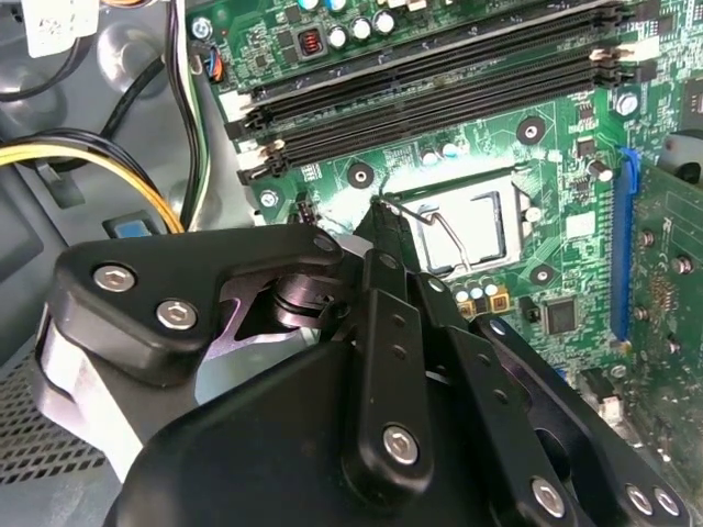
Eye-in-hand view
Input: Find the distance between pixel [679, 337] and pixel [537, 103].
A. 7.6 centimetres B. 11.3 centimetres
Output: B
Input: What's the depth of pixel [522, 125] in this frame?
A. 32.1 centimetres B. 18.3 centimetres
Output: B
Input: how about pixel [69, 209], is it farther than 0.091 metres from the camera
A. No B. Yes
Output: B
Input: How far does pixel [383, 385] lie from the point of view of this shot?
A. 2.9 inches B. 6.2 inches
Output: A
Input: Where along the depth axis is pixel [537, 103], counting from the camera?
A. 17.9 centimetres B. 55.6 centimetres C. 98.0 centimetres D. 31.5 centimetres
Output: A
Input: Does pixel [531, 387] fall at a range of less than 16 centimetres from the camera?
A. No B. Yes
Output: B
